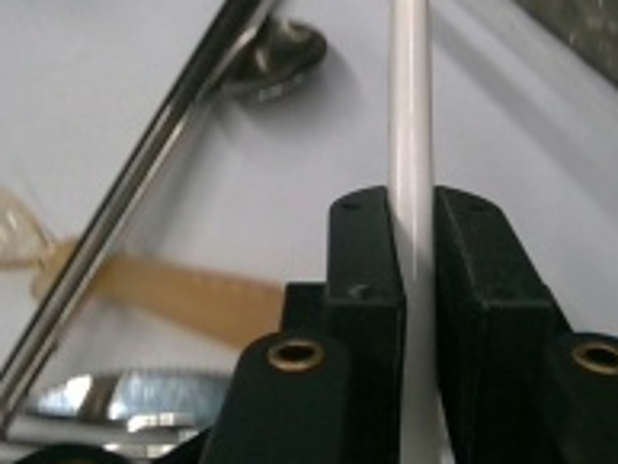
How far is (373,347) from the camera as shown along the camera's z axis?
0.073 m

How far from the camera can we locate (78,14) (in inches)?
10.14

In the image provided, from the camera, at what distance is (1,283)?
19.9 centimetres

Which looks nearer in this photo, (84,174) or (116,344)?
(116,344)

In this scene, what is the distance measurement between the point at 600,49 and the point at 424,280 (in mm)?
140

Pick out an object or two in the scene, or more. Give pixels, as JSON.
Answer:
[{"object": "white chopstick", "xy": [408, 14]}]

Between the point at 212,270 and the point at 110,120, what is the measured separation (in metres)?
0.070

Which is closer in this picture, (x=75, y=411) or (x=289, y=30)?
(x=75, y=411)

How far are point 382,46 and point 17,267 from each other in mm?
130

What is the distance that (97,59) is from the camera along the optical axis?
0.242 metres

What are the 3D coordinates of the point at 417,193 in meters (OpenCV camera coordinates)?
(0.015, -0.005, 0.095)

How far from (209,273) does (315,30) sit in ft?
0.301

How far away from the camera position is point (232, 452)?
0.056m

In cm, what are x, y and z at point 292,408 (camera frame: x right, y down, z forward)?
(-0.1, 1.5, 6.1)

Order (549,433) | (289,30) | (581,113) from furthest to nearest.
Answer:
(289,30) > (581,113) > (549,433)

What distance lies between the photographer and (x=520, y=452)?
0.242ft

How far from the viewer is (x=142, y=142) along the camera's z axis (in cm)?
19.9

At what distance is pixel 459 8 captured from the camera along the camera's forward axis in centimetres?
22.8
